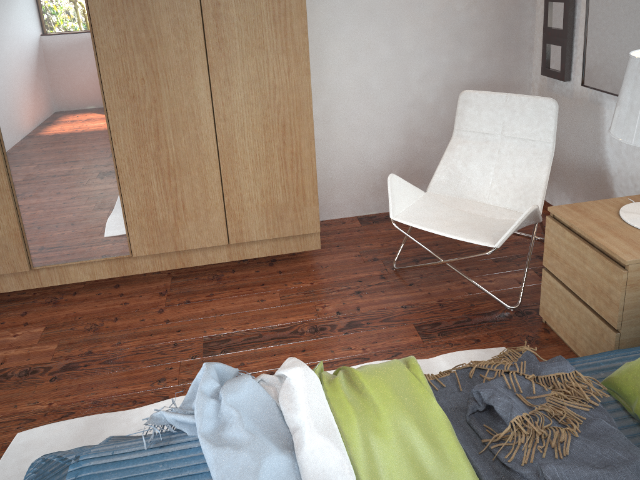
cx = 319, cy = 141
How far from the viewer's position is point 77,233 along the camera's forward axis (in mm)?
2437

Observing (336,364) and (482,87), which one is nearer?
(336,364)

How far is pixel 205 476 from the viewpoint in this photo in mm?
1287

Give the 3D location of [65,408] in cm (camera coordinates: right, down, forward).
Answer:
(-90, 95, 193)

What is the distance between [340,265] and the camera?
9.06ft

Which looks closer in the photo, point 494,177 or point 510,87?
point 494,177

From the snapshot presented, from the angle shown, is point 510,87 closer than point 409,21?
No

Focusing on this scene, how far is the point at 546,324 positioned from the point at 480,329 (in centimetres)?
27

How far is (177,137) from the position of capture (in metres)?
2.38

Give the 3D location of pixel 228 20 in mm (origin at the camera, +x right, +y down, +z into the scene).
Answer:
(-383, -505, 2281)

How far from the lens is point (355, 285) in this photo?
2.58 m

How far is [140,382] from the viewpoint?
2.04 meters

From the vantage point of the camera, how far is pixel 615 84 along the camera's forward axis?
2.52m

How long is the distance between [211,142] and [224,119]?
0.39 feet

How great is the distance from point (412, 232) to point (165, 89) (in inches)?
62.2

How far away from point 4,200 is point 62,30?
773mm

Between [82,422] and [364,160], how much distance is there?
1.93 metres

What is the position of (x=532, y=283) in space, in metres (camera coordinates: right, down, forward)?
(0.98, 0.66, 2.51)

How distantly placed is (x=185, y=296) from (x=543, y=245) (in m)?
1.83

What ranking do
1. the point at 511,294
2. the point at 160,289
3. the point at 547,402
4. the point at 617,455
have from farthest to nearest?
the point at 160,289, the point at 511,294, the point at 547,402, the point at 617,455

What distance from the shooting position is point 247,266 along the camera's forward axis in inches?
111

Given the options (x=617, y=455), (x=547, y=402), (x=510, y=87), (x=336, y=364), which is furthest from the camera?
(x=510, y=87)

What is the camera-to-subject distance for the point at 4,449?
1774 millimetres
